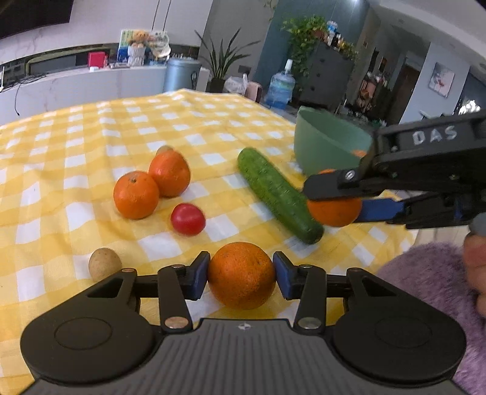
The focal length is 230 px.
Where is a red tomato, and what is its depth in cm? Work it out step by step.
Position in the image: (187, 219)
Edge pixels: (170, 219), (205, 219)
Size in the image = 205 - 170 = 35 px
Physical size ≈ 3.0 cm
Depth = focal length × physical size / size in the image = 230 × 3.0 / 35 = 19.7 cm
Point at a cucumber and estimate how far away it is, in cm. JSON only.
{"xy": [278, 194], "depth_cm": 23.1}
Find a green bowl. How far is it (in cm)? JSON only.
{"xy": [328, 146], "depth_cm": 26.4}
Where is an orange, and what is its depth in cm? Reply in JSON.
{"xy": [241, 275], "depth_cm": 11.8}
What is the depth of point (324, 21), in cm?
202.6
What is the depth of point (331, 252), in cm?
22.2
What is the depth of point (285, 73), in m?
2.140
